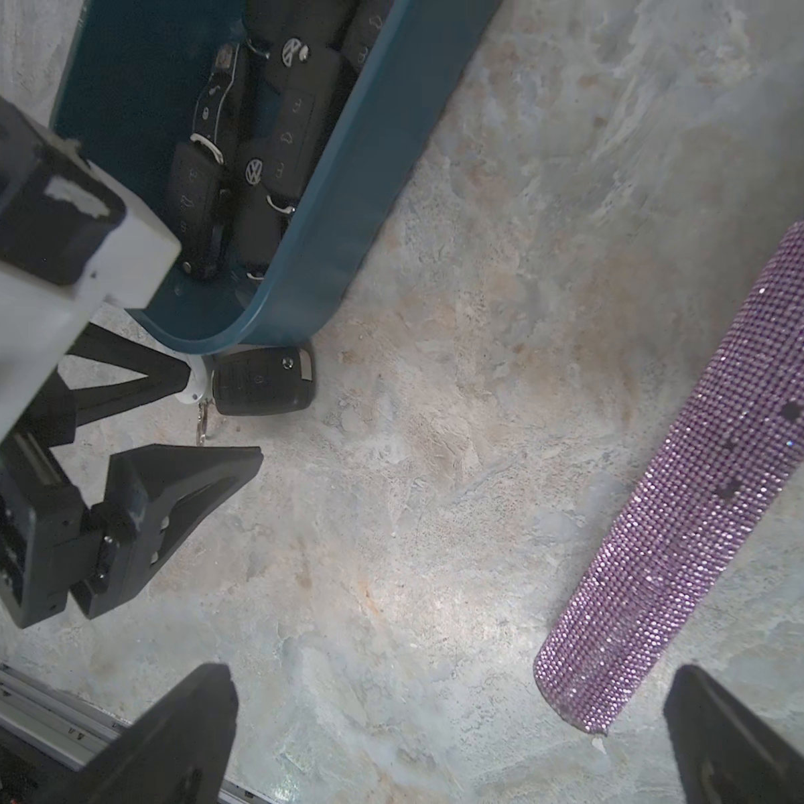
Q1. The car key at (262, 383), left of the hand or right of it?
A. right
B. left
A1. B

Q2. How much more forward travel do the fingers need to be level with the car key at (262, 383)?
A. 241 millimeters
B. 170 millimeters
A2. B

